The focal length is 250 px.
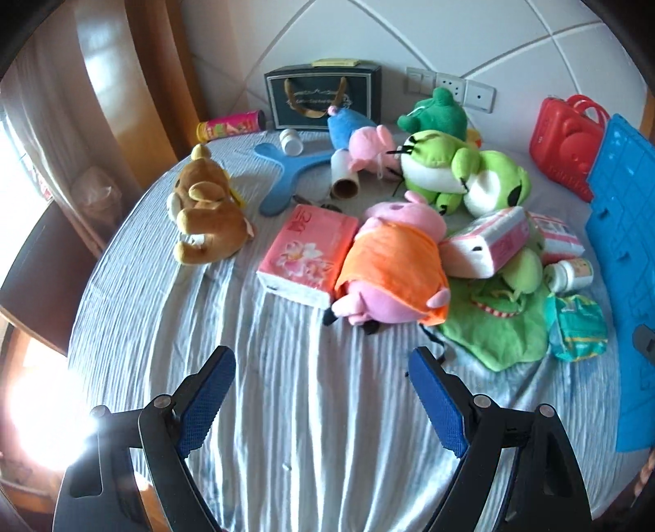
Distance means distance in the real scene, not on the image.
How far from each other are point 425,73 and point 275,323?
2.037 ft

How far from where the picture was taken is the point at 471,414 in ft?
0.213

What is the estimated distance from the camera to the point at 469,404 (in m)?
0.068

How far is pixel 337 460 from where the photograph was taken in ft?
0.602

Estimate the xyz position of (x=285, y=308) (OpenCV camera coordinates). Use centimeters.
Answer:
(-4.1, 3.1, 26.8)

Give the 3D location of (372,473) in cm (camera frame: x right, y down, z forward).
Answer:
(4.4, 17.4, 17.4)

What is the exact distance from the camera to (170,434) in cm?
5.6

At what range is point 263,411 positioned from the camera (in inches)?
8.38

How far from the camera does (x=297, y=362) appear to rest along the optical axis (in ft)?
0.777

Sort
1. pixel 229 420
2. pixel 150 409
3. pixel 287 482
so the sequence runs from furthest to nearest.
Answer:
pixel 229 420
pixel 287 482
pixel 150 409

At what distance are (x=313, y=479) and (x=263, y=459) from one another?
1.97 inches

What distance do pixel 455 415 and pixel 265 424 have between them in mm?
195

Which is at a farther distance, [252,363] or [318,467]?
[252,363]

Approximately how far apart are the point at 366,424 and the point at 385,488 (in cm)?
6.9

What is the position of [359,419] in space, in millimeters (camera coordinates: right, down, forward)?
(33, 127, 202)

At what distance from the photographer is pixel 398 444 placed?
0.186m

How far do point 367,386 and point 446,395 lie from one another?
0.155 m

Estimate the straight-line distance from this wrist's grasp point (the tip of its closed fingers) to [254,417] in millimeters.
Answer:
142

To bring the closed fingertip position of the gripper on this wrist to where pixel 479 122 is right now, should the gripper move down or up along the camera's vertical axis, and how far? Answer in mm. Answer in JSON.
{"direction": "up", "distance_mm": 465}

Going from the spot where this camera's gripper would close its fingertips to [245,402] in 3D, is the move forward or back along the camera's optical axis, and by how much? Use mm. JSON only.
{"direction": "forward", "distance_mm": 88}

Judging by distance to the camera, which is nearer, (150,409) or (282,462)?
(150,409)

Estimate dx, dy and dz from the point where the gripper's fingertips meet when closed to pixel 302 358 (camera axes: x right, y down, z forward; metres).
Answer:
(-0.019, 0.042, 0.108)

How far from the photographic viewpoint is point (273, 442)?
0.196 metres

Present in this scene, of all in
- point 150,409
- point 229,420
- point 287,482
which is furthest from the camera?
point 229,420

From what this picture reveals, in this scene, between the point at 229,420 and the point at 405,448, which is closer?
the point at 405,448

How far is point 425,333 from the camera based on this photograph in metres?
0.237

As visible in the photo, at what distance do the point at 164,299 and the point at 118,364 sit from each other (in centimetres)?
11.9
